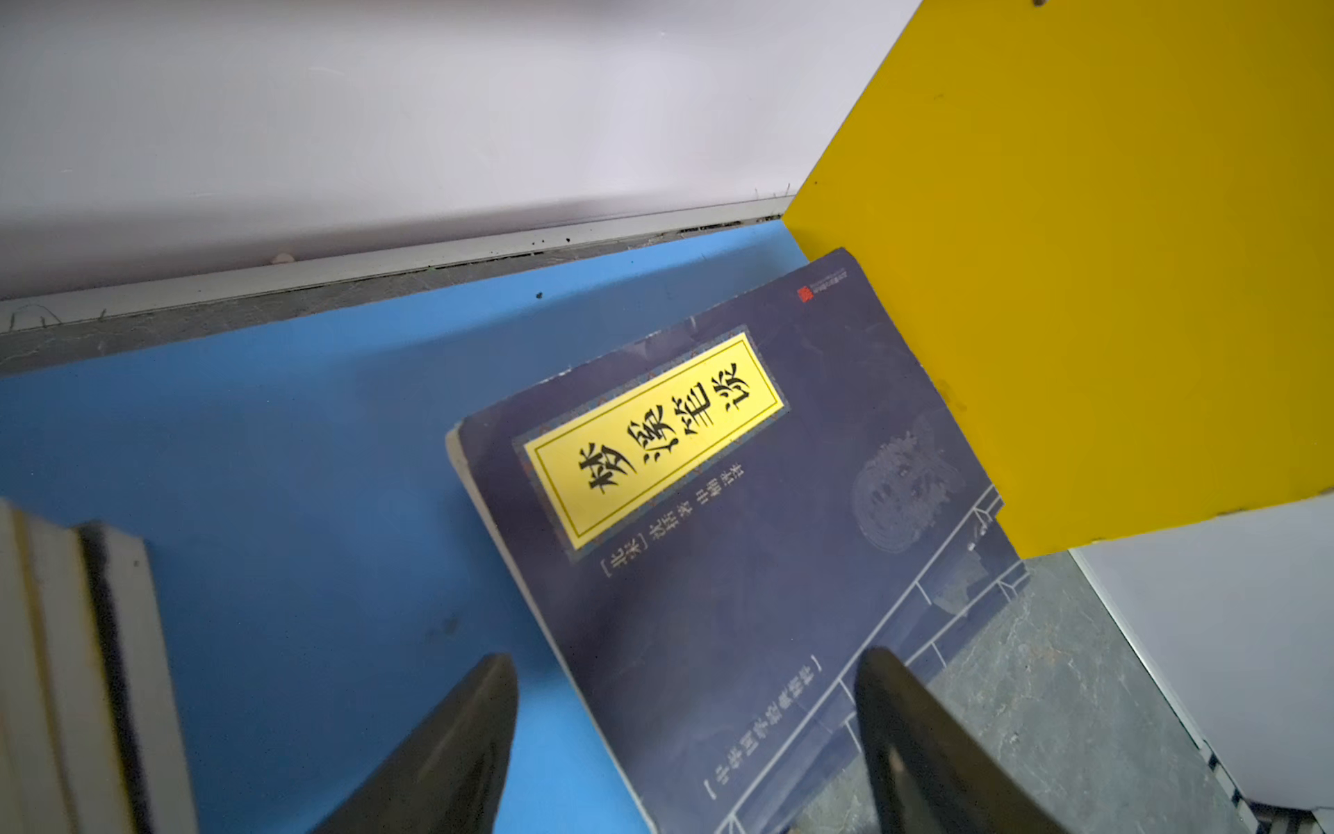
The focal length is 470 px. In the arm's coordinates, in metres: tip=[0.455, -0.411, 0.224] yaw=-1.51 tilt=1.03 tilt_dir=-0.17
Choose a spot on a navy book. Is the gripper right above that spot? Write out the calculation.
Navy book: pixel (734, 493)
Where the gripper would land: (627, 681)
Error right in the picture ≈ 0.031 m
Error up in the picture ≈ 0.050 m
Picture right, in the arm's axes = (cos(yaw), sin(yaw)) = (cos(-1.51), sin(-1.51)) = (0.061, -0.998)
Picture up, in the arm's axes = (-sin(yaw), cos(yaw)) = (0.998, 0.061)
Move = error right * picture right + error up * picture up = 0.031 * (0.061, -0.998) + 0.050 * (0.998, 0.061) = (0.052, -0.028) m
New position = tip + move = (0.455, -0.411) + (0.052, -0.028) = (0.507, -0.439) m
Length of the move = sqrt(0.052^2 + (-0.028)^2) = 0.059 m
Lined up (within 0.02 m)? 0.059 >= 0.02, so no
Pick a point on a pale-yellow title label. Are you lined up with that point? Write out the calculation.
Pale-yellow title label: pixel (608, 459)
Where the gripper would land: (627, 681)
Error right in the picture ≈ -0.011 m
Error up in the picture ≈ 0.053 m
Picture right, in the arm's axes = (cos(yaw), sin(yaw)) = (cos(-1.51), sin(-1.51)) = (0.061, -0.998)
Picture up, in the arm's axes = (-sin(yaw), cos(yaw)) = (0.998, 0.061)
Move = error right * picture right + error up * picture up = -0.011 * (0.061, -0.998) + 0.053 * (0.998, 0.061) = (0.052, 0.014) m
New position = tip + move = (0.455, -0.411) + (0.052, 0.014) = (0.507, -0.397) m
Length of the move = sqrt(0.052^2 + 0.014^2) = 0.054 m
Lined up (within 0.02 m)? 0.054 >= 0.02, so no
